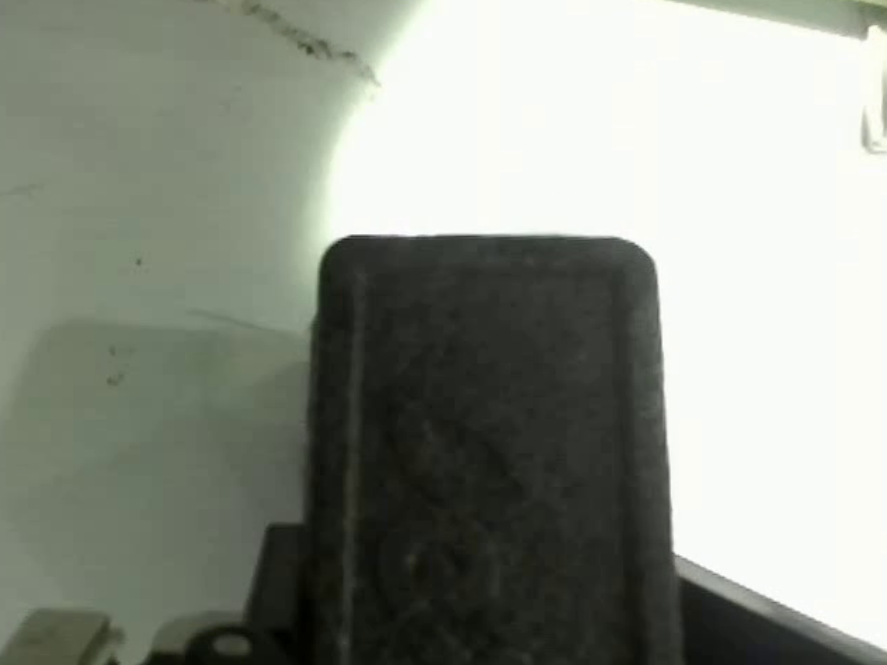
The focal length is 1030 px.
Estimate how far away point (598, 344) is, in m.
0.149
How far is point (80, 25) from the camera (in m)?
0.203
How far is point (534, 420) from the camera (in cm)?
14.6
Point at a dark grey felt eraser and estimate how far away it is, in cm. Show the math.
Position in the image: (487, 508)
Endpoints: (309, 528), (669, 508)
Span in the image = √((669 − 309)² + (528 − 508)²) = 361 px
Real span ≈ 5.0 cm
Depth = focal length × real span / span in the image = 1030 × 5.0 / 361 = 14.3 cm
